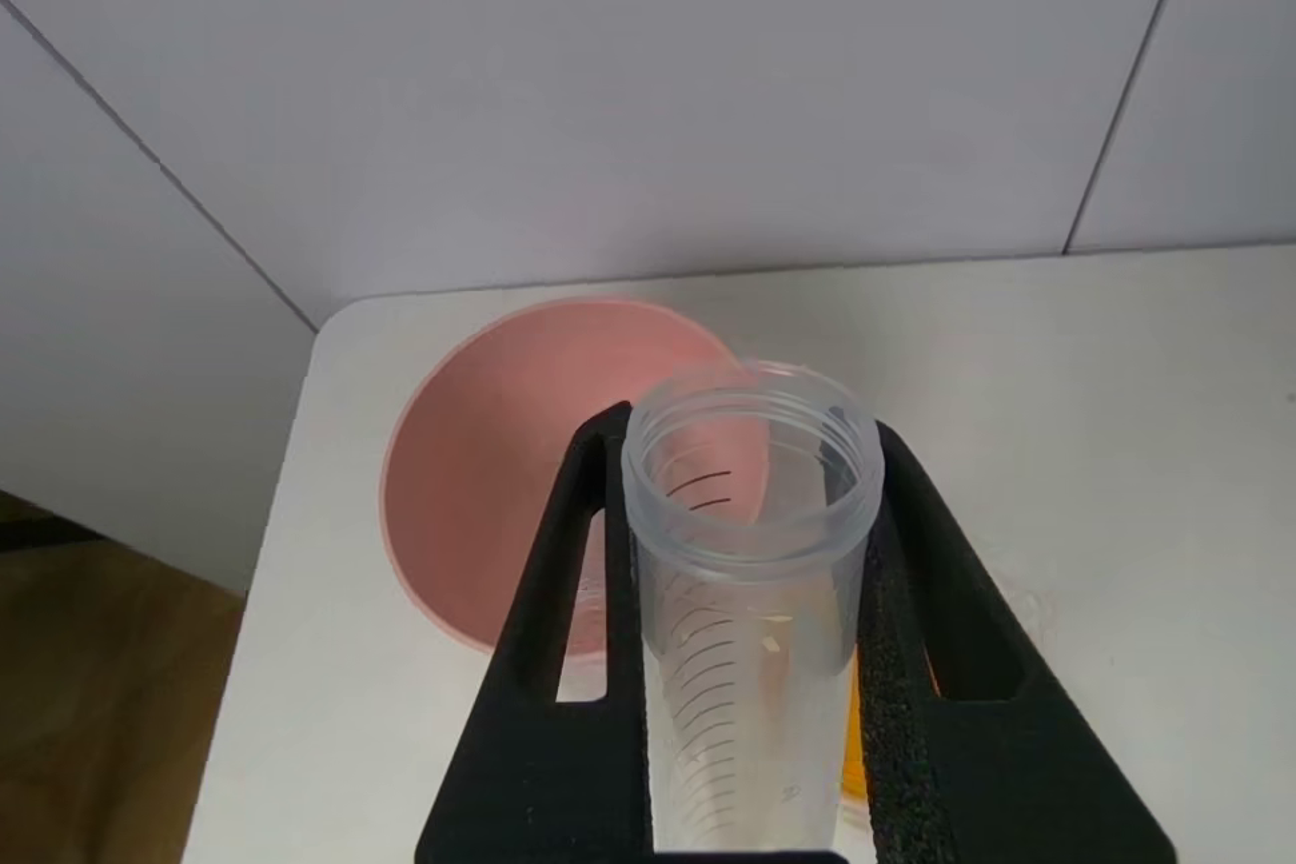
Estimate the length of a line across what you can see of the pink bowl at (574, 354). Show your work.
Real size: about 14.3 cm
Opposite edges: (401, 581), (634, 301)
Size in the image = sqrt((634 - 401)^2 + (581 - 301)^2) = 364 px
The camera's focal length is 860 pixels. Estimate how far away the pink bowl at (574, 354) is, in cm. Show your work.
Distance from the camera = focal length * real size / size in the image = 860 * 14.3 / 364 = 33.8 cm
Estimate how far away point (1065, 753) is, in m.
0.072
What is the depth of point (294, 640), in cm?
40.0
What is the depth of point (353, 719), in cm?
37.9
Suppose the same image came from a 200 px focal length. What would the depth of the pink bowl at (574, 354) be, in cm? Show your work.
Distance from the camera = focal length * real size / size in the image = 200 * 14.3 / 364 = 7.9 cm
